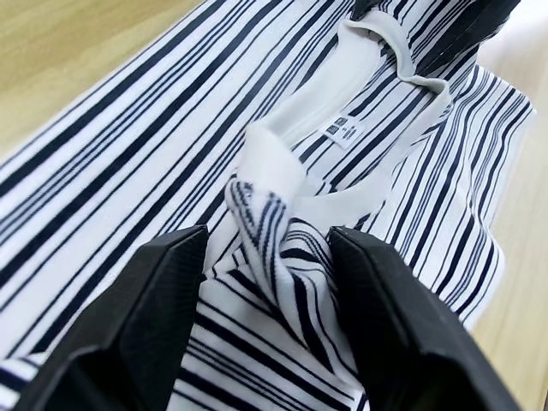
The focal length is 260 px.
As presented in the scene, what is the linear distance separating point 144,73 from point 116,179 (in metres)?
0.052

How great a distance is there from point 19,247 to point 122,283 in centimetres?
5.4

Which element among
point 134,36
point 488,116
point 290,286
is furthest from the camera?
point 488,116

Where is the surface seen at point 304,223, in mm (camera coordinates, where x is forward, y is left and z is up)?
(106, -12, -1)

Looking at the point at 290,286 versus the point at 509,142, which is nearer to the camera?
the point at 290,286

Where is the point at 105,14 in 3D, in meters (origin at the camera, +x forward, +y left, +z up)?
(0.117, 0.078, 0.095)

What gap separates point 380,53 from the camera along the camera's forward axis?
0.152 metres

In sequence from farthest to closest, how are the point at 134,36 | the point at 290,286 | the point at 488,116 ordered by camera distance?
1. the point at 488,116
2. the point at 134,36
3. the point at 290,286

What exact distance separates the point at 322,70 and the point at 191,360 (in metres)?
0.147

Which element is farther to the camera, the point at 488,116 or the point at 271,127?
the point at 488,116

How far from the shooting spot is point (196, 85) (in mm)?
122

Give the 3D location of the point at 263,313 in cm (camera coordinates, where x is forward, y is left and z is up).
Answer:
(8.7, 0.4, -3.1)

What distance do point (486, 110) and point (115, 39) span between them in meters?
0.234

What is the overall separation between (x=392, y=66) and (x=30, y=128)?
0.179 metres

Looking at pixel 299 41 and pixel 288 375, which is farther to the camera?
pixel 299 41

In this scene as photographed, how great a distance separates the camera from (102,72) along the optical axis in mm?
110

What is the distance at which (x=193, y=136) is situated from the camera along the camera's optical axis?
0.115 meters

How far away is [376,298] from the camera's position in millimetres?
61

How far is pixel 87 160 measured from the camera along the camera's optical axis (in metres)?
0.098

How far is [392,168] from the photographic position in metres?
0.138

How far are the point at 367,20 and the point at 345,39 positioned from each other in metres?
0.017

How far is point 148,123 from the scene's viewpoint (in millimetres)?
110

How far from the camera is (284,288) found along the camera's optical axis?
0.081 meters
